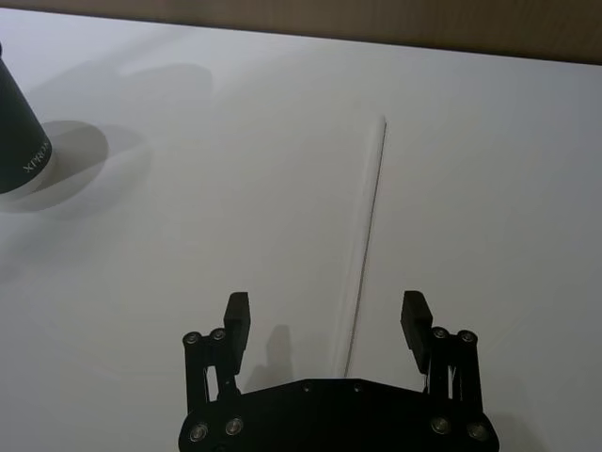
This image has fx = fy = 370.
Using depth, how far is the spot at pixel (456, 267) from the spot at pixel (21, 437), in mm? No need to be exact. 283 mm.
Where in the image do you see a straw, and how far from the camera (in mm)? (365, 234), 275 mm
